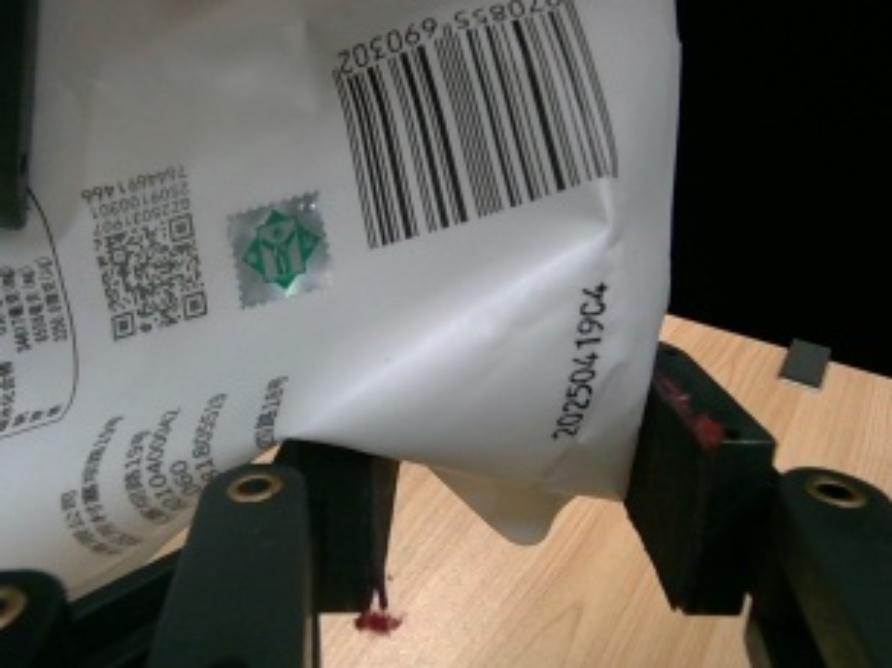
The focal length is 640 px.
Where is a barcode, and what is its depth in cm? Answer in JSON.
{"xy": [476, 109], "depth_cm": 7.3}
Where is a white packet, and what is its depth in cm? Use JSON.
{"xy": [336, 255], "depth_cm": 7.8}
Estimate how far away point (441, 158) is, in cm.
7.4
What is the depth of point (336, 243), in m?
0.078
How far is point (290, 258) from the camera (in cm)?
8.0
